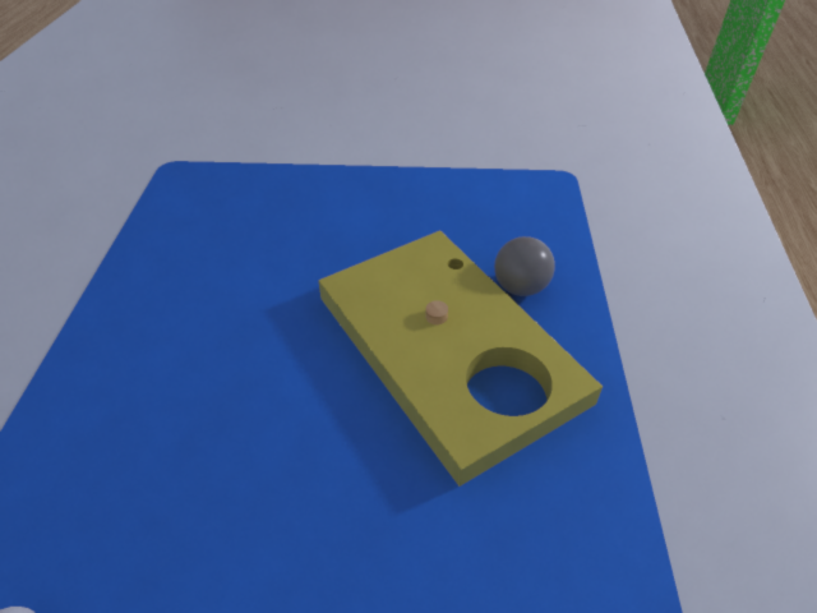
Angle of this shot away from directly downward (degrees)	44 deg
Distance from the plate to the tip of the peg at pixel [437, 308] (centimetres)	0.7 centimeters
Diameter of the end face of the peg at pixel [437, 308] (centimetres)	1.4 centimeters
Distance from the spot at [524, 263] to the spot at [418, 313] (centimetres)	7.5 centimeters
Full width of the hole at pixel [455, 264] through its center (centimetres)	1.1 centimeters
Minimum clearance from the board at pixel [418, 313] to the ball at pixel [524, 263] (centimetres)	0.5 centimeters
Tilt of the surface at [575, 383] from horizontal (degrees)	0 deg
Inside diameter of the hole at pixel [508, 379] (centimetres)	4.9 centimeters
